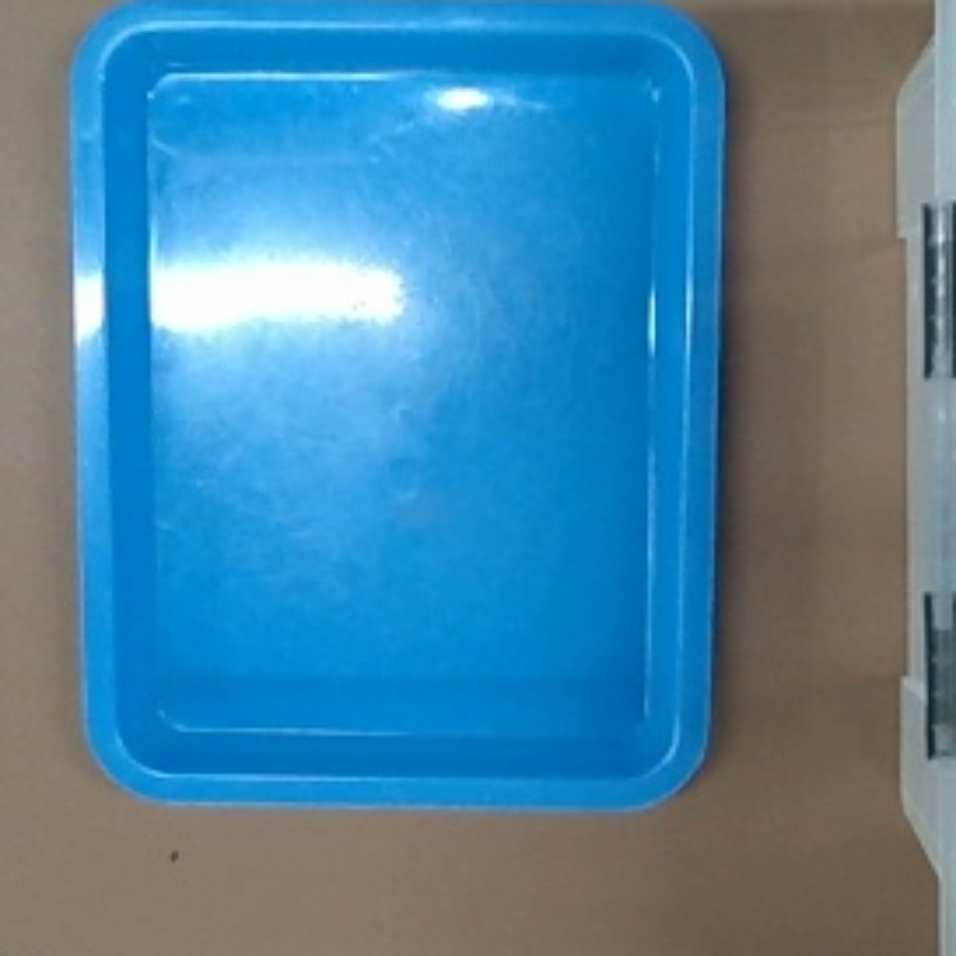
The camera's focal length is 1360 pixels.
Width across the blue tray, please. [meters] Just the number. -> 0.264
What depth would a depth sensor at the camera report for the blue tray, in meters? Just the number. -> 0.578
